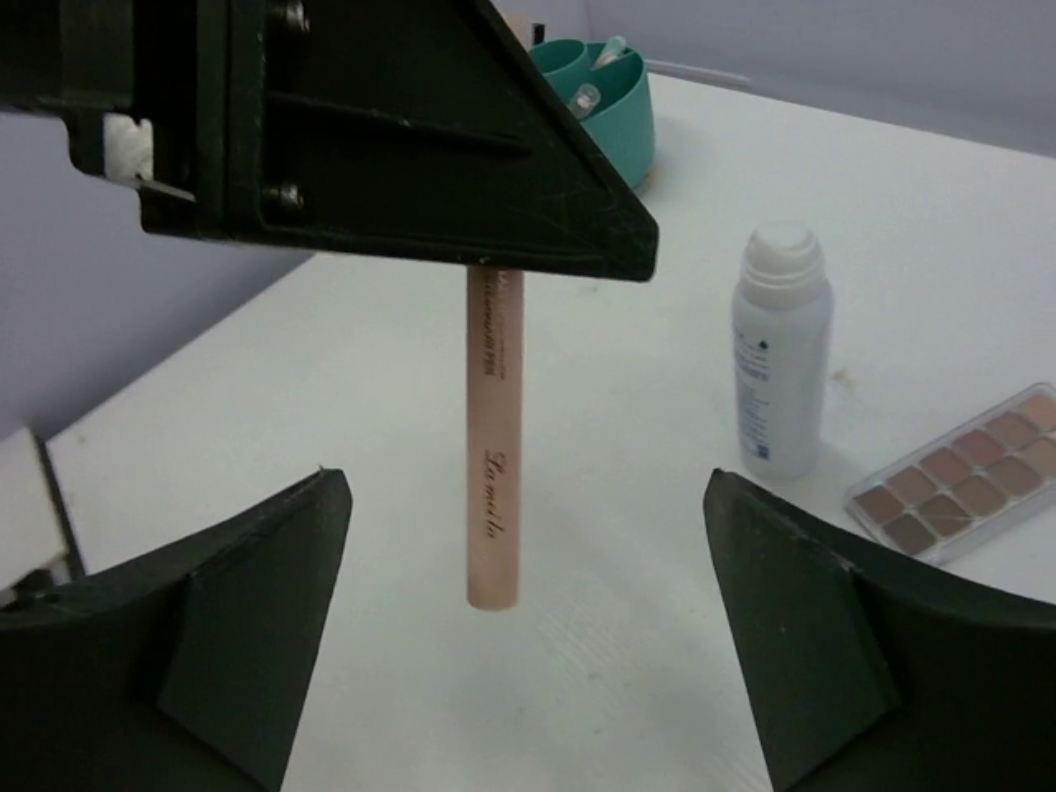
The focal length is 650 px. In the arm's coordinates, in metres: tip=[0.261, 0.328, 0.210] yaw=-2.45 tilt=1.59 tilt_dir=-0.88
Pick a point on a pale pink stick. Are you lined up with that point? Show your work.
Pale pink stick: at (497, 289)
Where the gripper would land, going straight down: (522, 484)
Error right in the picture ~ 0.006 m (as if seen from straight overhead; perspective puts the point's pixel left of the landing spot)
Error up in the picture ~ 0.021 m
Picture right, in the arm's axes = (cos(yaw), sin(yaw)) = (cos(-2.45), sin(-2.45)) = (-0.770, -0.638)
Picture up, in the arm's axes = (-sin(yaw), cos(yaw)) = (0.638, -0.770)
Move = error right * picture right + error up * picture up = 0.006 * (-0.770, -0.638) + 0.021 * (0.638, -0.770) = (0.009, -0.020) m
Target = tip + move = (0.261, 0.328) + (0.009, -0.020) = (0.270, 0.308) m
Distance to move = sqrt(0.009**2 + (-0.020)**2) = 0.022 m
Lined up (within 0.02 m)? 0.022 >= 0.02, so no
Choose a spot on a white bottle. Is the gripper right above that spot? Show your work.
White bottle: at (782, 297)
Where the gripper would land, going straight down: (522, 484)
Error right in the picture ~ 0.090 m
Error up in the picture ~ 0.124 m
Picture right, in the arm's axes = (cos(yaw), sin(yaw)) = (cos(-2.45), sin(-2.45)) = (-0.770, -0.638)
Picture up, in the arm's axes = (-sin(yaw), cos(yaw)) = (0.638, -0.770)
Move = error right * picture right + error up * picture up = 0.090 * (-0.770, -0.638) + 0.124 * (0.638, -0.770) = (0.010, -0.153) m
Target = tip + move = (0.261, 0.328) + (0.010, -0.153) = (0.271, 0.175) m
Distance to move = sqrt(0.010**2 + (-0.153)**2) = 0.153 m
Lined up (within 0.02 m)? 0.153 >= 0.02, so no
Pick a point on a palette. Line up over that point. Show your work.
Palette: at (984, 477)
Where the gripper would land, going straight down: (522, 484)
Error right in the picture ~ 0.185 m
Error up in the picture ~ 0.104 m
Picture right, in the arm's axes = (cos(yaw), sin(yaw)) = (cos(-2.45), sin(-2.45)) = (-0.770, -0.638)
Picture up, in the arm's axes = (-sin(yaw), cos(yaw)) = (0.638, -0.770)
Move = error right * picture right + error up * picture up = 0.185 * (-0.770, -0.638) + 0.104 * (0.638, -0.770) = (-0.076, -0.198) m
Target = tip + move = (0.261, 0.328) + (-0.076, -0.198) = (0.185, 0.130) m
Distance to move = sqrt((-0.076)**2 + (-0.198)**2) = 0.212 m
Already lined up (within 0.02 m)? 0.212 >= 0.02, so no
